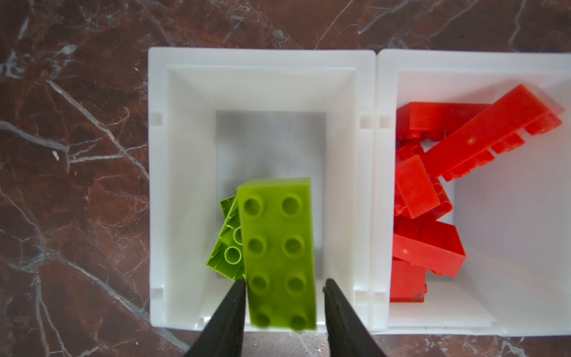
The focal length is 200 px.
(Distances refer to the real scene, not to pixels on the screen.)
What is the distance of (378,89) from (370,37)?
111mm

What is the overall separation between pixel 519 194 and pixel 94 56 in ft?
1.159

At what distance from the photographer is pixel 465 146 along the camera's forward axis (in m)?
0.130

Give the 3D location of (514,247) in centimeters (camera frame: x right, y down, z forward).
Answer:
(15.9, 4.5, 13.8)

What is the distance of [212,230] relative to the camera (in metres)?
0.174

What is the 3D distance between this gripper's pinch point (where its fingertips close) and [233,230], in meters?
0.070

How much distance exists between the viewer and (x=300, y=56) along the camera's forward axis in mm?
105

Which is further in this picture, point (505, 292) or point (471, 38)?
point (471, 38)

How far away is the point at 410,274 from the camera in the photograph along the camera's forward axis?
0.154 metres

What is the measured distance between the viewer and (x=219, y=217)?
0.184 m

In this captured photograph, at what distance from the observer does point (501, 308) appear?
0.145 metres

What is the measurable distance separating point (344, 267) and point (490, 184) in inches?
5.23

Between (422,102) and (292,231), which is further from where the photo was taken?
(422,102)

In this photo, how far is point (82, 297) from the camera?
0.624 feet

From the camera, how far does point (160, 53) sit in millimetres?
105

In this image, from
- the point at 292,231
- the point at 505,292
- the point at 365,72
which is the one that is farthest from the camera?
the point at 505,292

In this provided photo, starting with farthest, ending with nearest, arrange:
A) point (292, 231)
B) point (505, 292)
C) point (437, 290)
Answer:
point (437, 290)
point (505, 292)
point (292, 231)

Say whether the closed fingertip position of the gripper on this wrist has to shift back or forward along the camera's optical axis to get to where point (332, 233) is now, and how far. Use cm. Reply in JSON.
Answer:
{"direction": "forward", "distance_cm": 6.0}

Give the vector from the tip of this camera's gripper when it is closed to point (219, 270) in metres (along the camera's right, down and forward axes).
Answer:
(-0.049, 0.015, 0.058)

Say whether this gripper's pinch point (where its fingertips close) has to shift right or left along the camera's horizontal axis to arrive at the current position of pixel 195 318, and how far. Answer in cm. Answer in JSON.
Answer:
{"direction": "left", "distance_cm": 6.2}

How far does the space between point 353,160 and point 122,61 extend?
21.8 centimetres

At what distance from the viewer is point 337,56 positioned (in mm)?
105

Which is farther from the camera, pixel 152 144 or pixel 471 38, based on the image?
pixel 471 38

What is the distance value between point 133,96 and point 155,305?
0.167 m

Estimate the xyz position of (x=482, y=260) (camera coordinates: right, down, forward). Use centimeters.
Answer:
(15.8, 6.2, 16.0)

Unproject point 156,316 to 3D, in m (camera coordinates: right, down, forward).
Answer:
(-0.071, 0.073, 0.111)

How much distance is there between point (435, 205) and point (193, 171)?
0.506 feet
